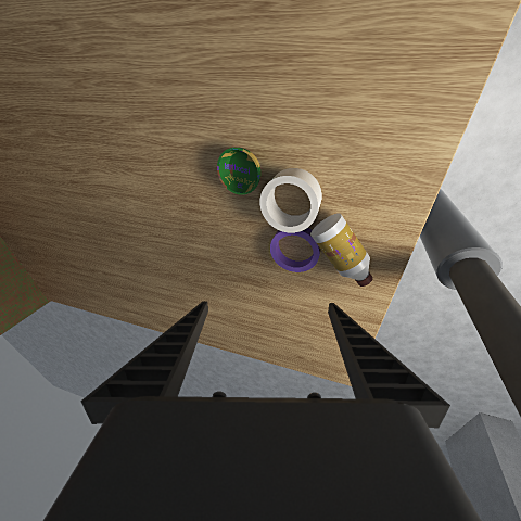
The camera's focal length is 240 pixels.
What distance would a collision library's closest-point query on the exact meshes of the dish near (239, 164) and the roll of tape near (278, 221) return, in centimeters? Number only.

1.5

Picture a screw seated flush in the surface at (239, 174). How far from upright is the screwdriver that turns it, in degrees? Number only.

1

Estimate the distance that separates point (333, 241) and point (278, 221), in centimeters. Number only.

10.3

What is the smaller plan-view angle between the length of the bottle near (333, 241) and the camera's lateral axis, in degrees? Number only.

48

